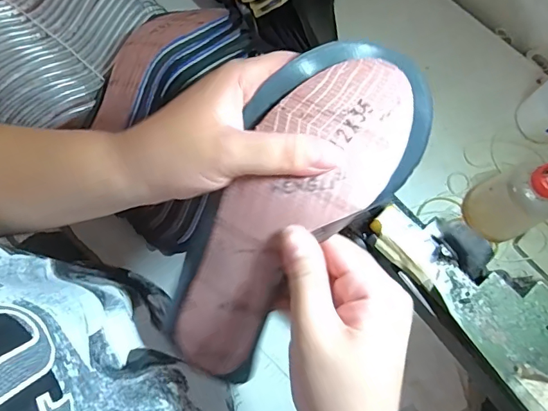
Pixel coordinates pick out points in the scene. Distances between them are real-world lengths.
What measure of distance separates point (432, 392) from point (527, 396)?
0.170 metres

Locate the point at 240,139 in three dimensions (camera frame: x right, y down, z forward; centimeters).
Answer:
(-1.8, -3.5, 23.5)

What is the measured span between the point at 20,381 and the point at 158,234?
0.265 meters

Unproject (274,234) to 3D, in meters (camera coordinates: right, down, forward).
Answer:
(0.000, 0.016, 0.254)

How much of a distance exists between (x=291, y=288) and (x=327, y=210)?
0.046 m

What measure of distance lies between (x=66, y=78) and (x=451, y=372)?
1.611 feet

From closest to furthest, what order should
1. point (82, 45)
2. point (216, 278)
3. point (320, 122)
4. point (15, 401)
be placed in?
point (15, 401), point (320, 122), point (216, 278), point (82, 45)

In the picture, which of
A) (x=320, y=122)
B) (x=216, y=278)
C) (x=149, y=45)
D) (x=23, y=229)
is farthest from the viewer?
(x=149, y=45)

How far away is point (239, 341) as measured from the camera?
11.35 inches

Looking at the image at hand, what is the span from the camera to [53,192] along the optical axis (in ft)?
0.900

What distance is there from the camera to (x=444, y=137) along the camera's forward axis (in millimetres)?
513

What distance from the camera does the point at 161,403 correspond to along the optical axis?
0.275 meters

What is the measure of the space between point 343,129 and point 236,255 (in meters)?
0.097

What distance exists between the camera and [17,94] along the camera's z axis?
44.6cm

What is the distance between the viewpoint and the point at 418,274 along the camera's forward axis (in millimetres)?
298

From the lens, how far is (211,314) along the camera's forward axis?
28.8cm

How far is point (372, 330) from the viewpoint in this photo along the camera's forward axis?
8.62 inches

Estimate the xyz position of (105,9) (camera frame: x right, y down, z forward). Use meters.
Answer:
(-0.188, -0.218, 0.491)

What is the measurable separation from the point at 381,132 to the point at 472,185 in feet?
0.968

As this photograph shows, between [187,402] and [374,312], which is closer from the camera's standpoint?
[374,312]

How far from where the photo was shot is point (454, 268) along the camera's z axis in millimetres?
295

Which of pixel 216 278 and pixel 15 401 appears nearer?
pixel 15 401

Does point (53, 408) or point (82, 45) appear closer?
point (53, 408)
